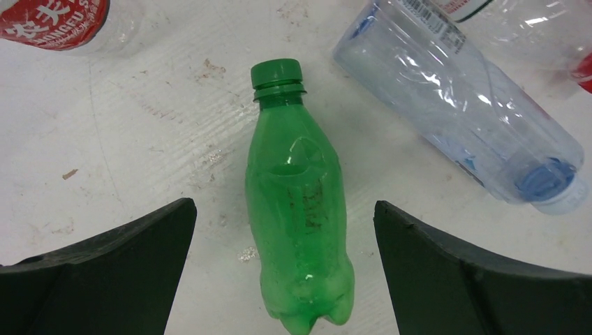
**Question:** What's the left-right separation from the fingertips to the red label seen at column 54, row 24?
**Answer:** Left 10.3 cm.

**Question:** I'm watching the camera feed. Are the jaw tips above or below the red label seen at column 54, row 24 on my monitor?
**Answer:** Below.

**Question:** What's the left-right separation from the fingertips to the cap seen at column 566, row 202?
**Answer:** Right 17.5 cm.

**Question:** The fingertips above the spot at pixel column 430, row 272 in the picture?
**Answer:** Yes.

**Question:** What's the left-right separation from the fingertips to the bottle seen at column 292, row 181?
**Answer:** Right 0.4 cm.

